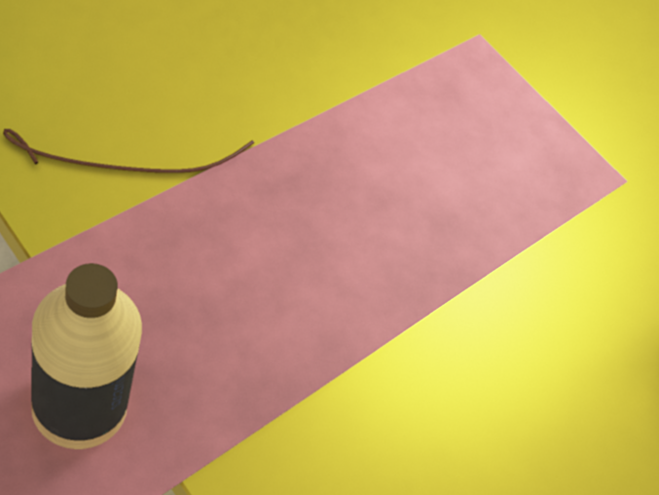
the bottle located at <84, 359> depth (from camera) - 63.2 centimeters.
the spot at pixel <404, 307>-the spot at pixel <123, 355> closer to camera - The spot at pixel <123, 355>.
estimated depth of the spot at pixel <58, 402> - 67.5 centimeters.
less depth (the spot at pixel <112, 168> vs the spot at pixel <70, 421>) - The spot at pixel <70, 421>.
